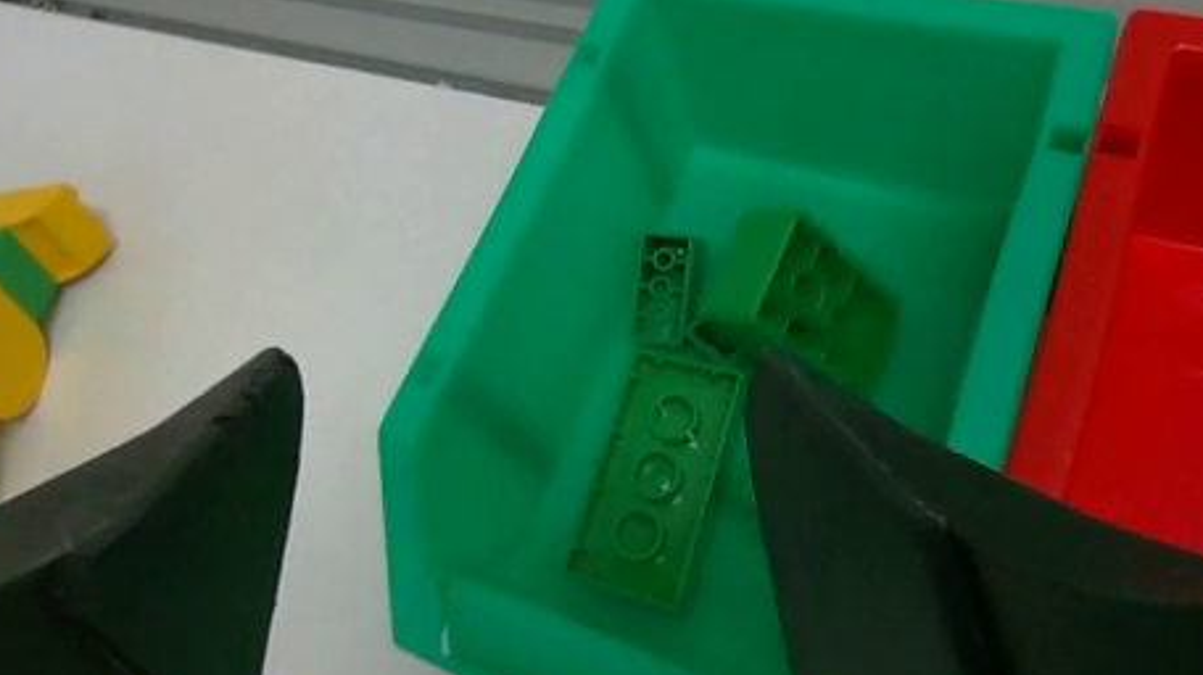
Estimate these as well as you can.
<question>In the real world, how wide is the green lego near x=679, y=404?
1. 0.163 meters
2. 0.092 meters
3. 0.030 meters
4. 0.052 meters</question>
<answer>3</answer>
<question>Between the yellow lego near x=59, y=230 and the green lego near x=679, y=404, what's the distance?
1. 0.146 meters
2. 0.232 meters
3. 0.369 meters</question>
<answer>2</answer>
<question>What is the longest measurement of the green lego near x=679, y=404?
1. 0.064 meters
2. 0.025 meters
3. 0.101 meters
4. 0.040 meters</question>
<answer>1</answer>
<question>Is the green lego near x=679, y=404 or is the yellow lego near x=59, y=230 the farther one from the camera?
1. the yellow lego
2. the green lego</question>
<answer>1</answer>
